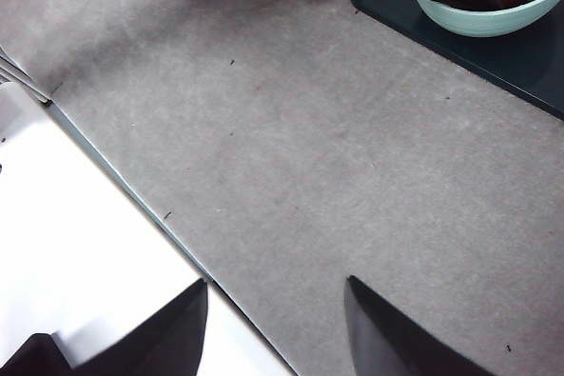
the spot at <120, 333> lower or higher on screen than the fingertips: lower
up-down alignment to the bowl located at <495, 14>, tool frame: up: 3.0 inches
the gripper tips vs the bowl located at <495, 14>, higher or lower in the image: lower
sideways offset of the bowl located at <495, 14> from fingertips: right: 5.7 inches
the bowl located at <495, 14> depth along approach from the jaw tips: 8.0 inches
